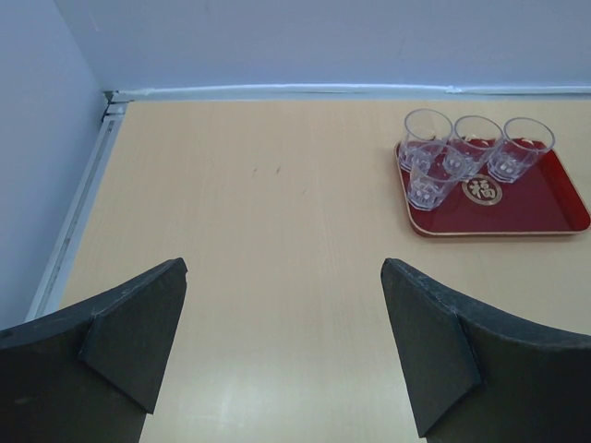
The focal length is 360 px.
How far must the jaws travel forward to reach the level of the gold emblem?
0.277 meters.

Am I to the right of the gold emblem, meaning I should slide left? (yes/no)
No.

